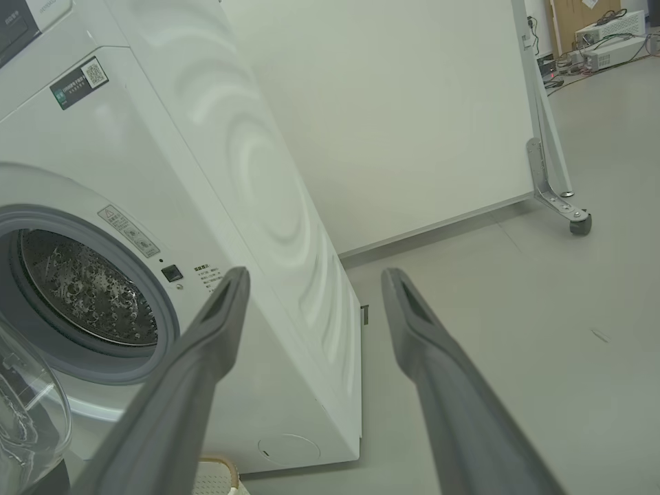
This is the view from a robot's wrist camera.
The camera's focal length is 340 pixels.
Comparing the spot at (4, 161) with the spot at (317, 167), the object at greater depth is the spot at (317, 167).
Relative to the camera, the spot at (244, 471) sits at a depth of 23.8 inches.
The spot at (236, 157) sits 20.0 inches from the camera.
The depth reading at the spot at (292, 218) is 26.6 inches.
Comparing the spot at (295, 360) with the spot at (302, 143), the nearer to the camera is the spot at (295, 360).
